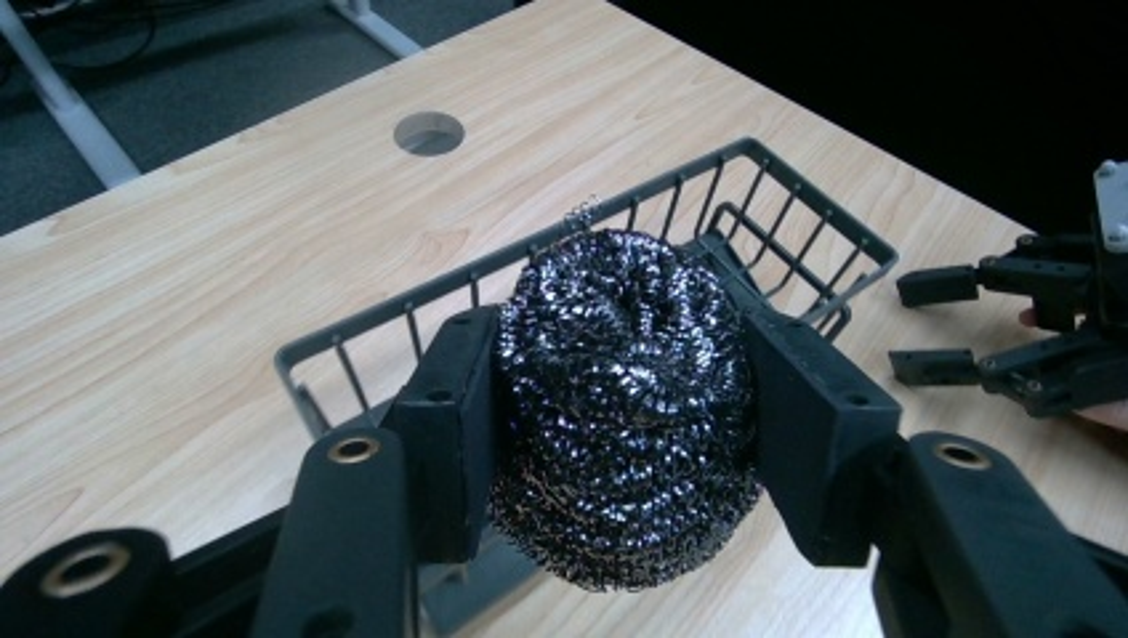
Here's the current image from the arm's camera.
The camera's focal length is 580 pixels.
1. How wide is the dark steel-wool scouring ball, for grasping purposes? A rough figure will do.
0.04 metres
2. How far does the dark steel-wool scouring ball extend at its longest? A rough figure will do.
0.06 metres
